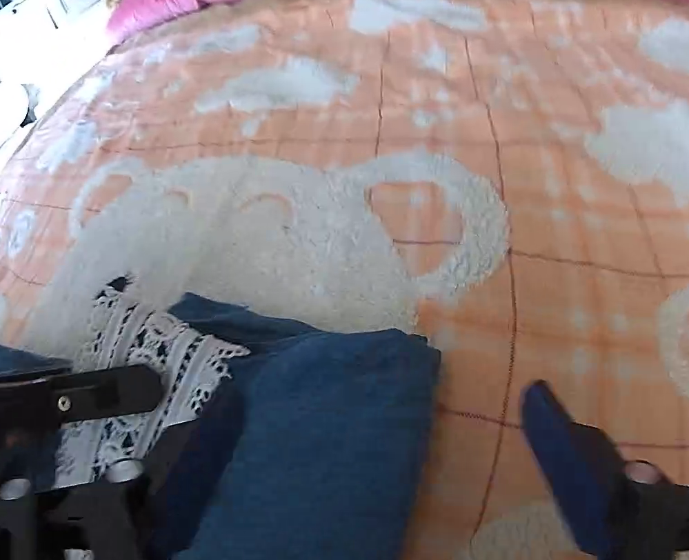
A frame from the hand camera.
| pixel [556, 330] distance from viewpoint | 156 millimetres |
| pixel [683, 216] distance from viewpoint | 164 millimetres |
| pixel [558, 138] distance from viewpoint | 216 millimetres |
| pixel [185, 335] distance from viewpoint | 175 millimetres |
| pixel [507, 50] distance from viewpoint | 282 millimetres |
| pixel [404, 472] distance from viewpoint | 129 millimetres |
